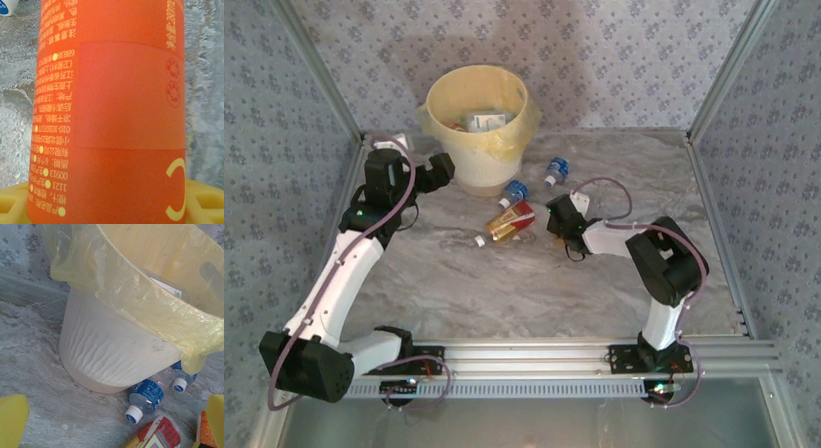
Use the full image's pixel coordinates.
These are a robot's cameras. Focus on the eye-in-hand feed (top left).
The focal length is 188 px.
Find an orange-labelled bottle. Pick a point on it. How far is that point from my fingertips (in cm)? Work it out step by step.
Where the fingertips would meet: at (103, 186), depth ~ 9.3 cm
Orange-labelled bottle: at (110, 115), depth ~ 5.2 cm
Ahead = object depth - fingertip depth = 5.2 - 9.3 = -4.1 cm
Right of the fingertips ~ 0.1 cm
Down from the fingertips ~ -3.5 cm
Distance = sqrt(ahead**2 + right**2 + down**2) = sqrt((-4.1)**2 + 0.1**2 + (-3.5)**2) = 5.4 cm
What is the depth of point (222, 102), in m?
0.11
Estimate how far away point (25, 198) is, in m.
0.07
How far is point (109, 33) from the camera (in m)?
0.05
